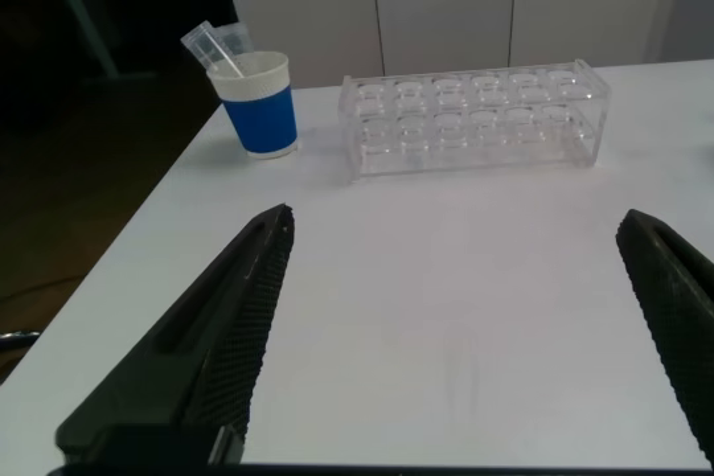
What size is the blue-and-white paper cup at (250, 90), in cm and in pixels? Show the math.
Real span ≈ 10.7 cm
Edges: (246, 53), (259, 158)
Span in pixels = √((259 − 246)² + (158 − 53)²) = 106 px
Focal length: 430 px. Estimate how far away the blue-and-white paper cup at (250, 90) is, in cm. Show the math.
Distance = focal length × real span / span in pixels = 430 × 10.7 / 106 = 43.4 cm
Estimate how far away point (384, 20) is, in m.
1.278
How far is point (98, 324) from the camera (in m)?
0.299
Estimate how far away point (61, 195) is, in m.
1.879
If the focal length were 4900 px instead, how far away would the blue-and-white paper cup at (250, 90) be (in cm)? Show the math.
Distance = focal length × real span / span in pixels = 4900 × 10.7 / 106 = 494.6 cm
